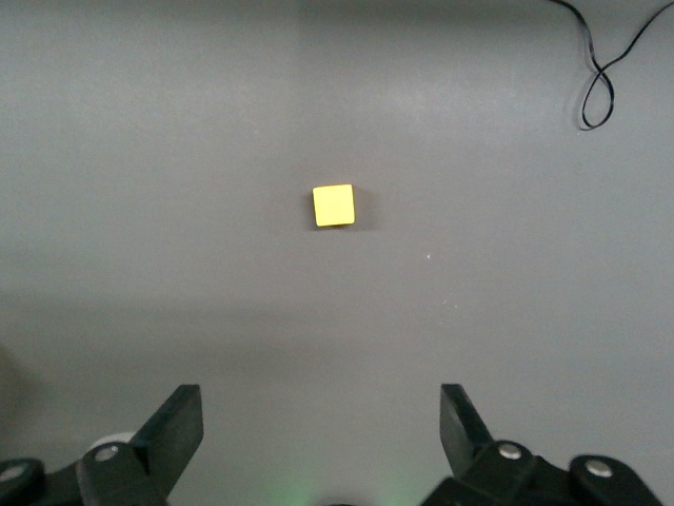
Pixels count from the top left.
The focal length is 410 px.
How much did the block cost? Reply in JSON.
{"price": null, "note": "can't tell from the photo"}
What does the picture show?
It shows a grey surface with a small yellow block near the middle, a looped black cable at the top right, and two black gripper fingers at the bottom.
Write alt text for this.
A small yellow block sits on a plain grey surface in front of an open black gripper.
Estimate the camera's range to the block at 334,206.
about 52.9 cm
